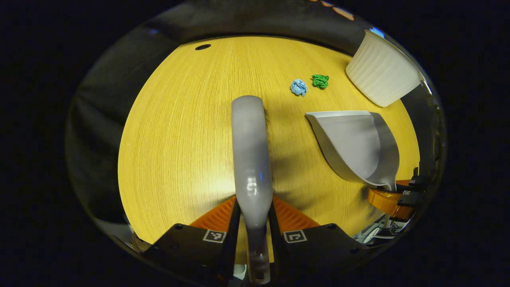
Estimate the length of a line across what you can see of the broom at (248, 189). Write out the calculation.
Actual size ~ 3.6 cm
Opposite edges: (235, 191), (272, 188)
Apparent size = sqrt((272 - 235)**2 + (191 - 188)**2) = 37 px
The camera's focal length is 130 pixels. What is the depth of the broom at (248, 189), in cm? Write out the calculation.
Distance = focal length * actual size / apparent size = 130 * 3.6 / 37 = 12.6 cm
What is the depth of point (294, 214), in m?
0.101
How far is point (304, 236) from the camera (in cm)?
6.1
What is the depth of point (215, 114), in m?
0.184
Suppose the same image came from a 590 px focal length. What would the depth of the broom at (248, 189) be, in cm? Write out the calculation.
Distance = focal length * actual size / apparent size = 590 * 3.6 / 37 = 57.4 cm
